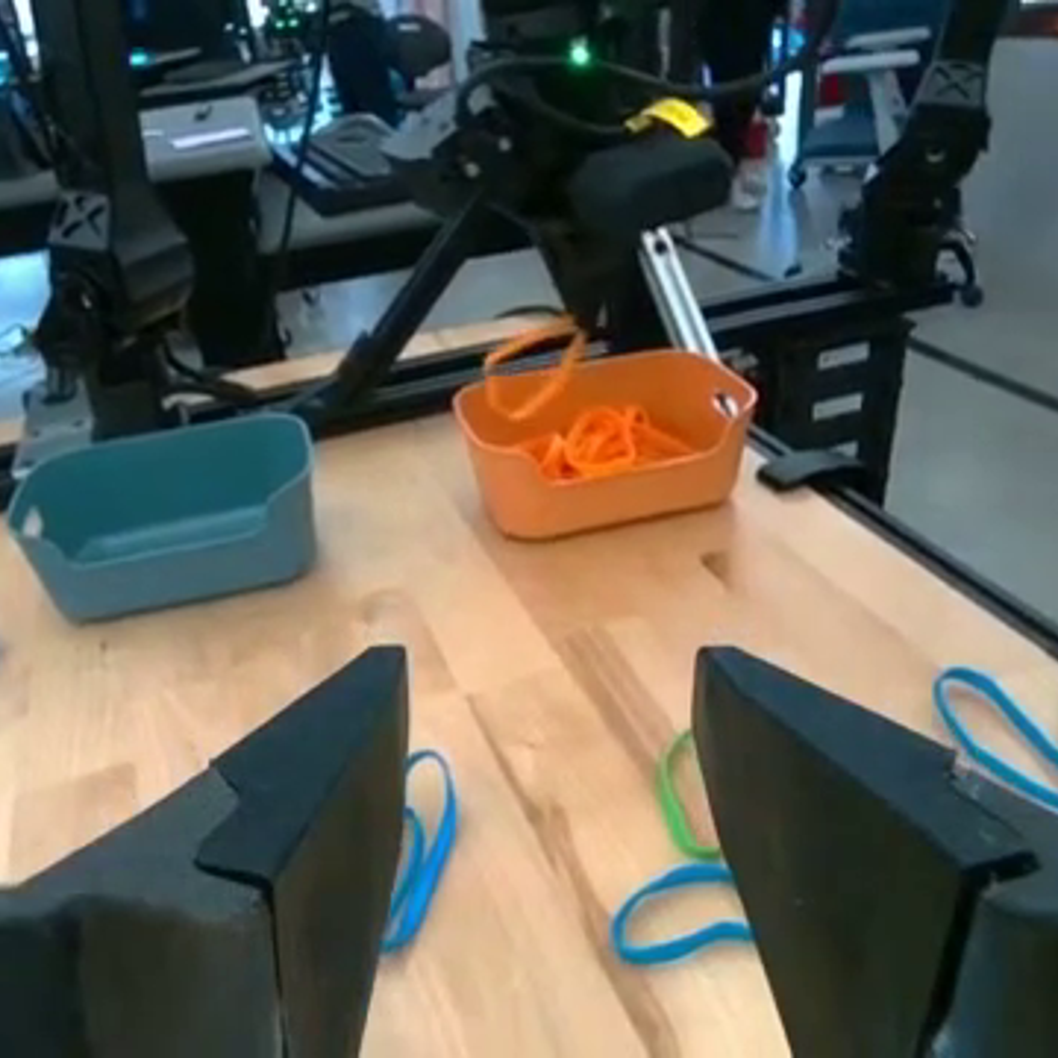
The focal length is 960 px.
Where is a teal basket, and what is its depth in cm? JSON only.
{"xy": [157, 518], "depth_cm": 55.4}
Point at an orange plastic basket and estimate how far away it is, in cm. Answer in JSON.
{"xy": [674, 383], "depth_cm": 56.9}
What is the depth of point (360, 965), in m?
0.08
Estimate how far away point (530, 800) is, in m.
0.35
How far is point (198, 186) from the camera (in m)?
0.92
